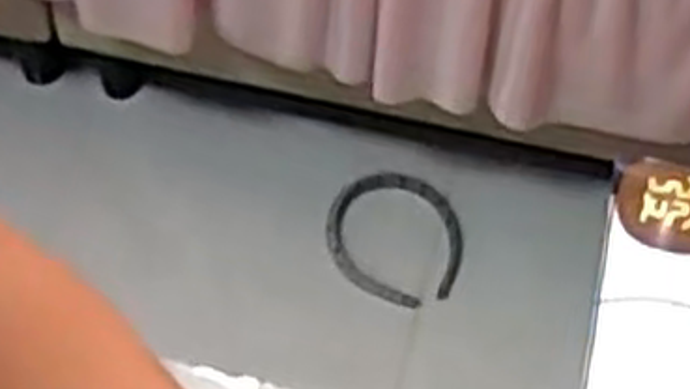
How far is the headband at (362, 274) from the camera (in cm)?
133.1
